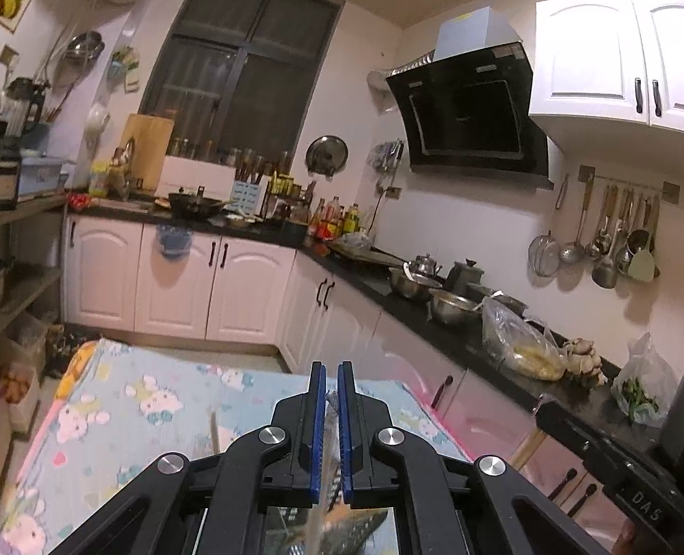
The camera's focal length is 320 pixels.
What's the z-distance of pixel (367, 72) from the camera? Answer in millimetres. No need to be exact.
2138

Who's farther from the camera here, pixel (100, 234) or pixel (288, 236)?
pixel (288, 236)

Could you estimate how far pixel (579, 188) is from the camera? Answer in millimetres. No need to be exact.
959

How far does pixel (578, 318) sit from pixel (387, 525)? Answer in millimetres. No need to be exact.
991

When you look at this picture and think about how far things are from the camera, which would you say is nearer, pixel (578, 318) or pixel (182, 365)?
pixel (182, 365)

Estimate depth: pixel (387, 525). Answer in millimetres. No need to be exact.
361

